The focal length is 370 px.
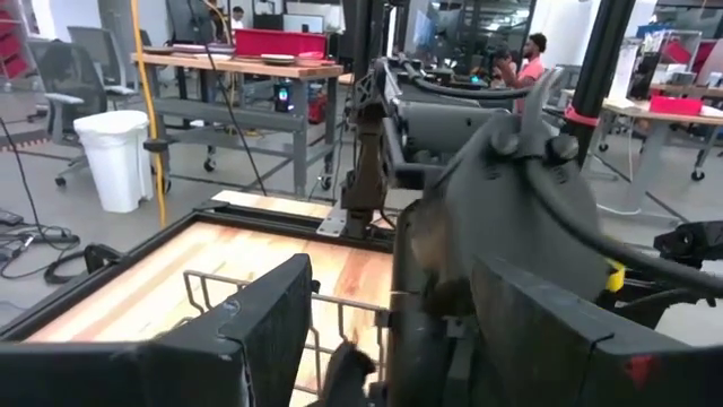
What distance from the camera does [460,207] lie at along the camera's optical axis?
13.2cm

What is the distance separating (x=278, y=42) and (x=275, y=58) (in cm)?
18.3

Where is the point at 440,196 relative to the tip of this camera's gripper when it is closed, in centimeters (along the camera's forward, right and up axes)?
(3.3, 1.9, 2.3)

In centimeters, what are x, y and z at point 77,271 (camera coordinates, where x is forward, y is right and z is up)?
(191.4, -151.6, -34.2)

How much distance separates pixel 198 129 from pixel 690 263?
3234mm

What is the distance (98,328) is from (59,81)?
3299 millimetres

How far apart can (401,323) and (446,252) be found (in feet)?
0.241

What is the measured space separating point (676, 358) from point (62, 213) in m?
3.211

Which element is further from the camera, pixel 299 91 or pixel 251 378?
pixel 299 91

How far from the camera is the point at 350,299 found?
0.624m

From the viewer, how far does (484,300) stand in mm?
98

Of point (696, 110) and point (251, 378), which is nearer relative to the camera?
point (251, 378)

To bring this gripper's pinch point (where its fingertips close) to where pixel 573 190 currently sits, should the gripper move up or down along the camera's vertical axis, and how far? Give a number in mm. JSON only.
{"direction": "up", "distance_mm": 25}

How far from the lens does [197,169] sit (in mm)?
3372

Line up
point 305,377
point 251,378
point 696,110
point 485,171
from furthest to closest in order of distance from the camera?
1. point 696,110
2. point 305,377
3. point 485,171
4. point 251,378

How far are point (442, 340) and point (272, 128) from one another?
2.438 meters

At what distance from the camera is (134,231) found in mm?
2356

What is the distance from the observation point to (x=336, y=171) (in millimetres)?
3122

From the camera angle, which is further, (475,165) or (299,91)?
(299,91)

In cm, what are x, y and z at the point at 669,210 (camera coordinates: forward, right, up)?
(328.9, 276.6, -3.4)

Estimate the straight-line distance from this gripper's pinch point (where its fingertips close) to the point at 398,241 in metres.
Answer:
0.109

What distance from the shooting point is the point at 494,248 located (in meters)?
0.129

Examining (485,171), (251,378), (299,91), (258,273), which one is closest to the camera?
(251,378)

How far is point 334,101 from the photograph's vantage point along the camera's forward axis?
286.1 centimetres

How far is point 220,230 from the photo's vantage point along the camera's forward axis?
0.799m

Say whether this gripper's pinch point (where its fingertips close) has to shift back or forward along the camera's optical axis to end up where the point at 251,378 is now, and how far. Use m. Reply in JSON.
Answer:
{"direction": "back", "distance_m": 0.049}

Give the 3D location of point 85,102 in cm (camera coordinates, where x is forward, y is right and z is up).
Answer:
(284.4, -219.1, 82.2)
